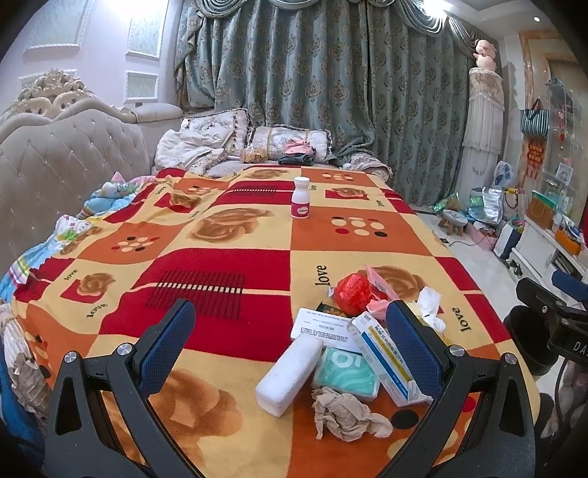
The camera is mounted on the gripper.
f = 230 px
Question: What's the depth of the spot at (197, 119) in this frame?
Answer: 70.4 in

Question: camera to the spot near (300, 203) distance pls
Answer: 23.3 in

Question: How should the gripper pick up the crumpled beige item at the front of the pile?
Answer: Pinch a raised fold gently.

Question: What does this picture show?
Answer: A robot gripper reaches over a bed with a patterned cover, where a group of small items lies in a bedroom with long curtains.

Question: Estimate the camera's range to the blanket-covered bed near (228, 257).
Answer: 17.3 in

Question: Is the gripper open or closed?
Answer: The gripper is open.

